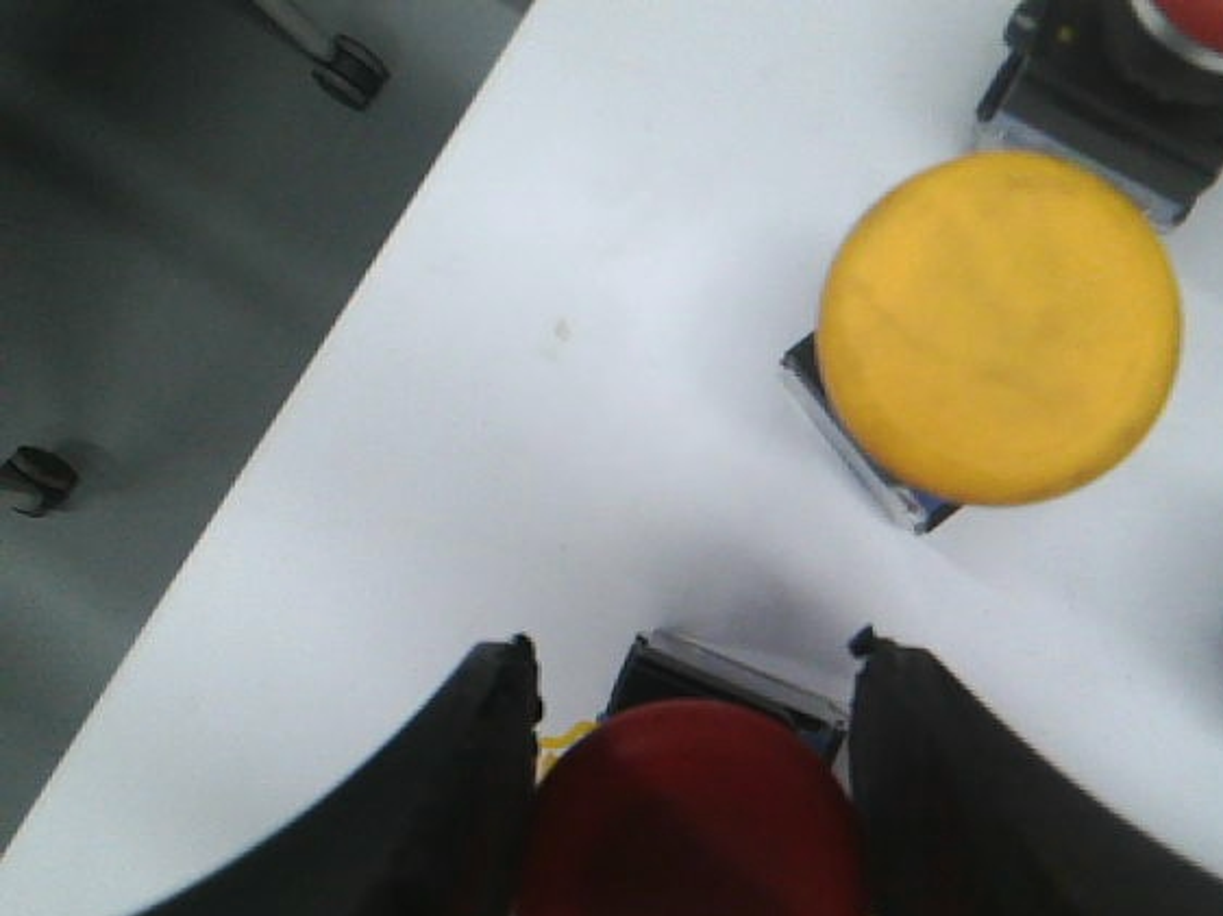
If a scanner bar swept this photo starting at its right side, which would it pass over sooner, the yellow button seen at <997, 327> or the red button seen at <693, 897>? the yellow button
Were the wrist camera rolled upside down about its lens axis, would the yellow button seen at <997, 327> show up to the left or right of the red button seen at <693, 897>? left
